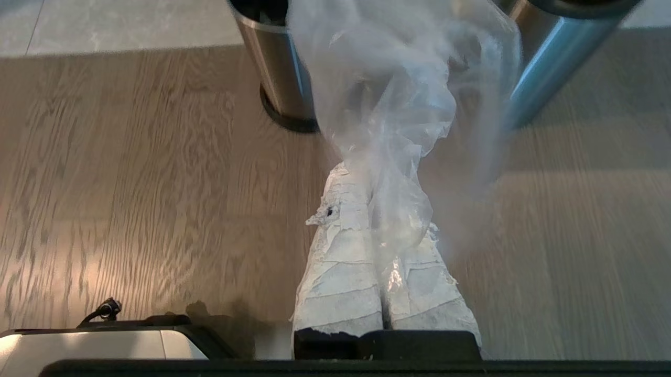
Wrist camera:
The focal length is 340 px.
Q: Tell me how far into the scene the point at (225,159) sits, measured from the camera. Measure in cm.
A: approximately 76 cm
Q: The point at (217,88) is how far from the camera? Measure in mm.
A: approximately 823 mm
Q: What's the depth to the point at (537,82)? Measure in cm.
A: approximately 61 cm
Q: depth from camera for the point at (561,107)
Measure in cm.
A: approximately 77 cm
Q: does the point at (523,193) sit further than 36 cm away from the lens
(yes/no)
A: yes
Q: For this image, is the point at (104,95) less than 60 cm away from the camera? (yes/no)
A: no
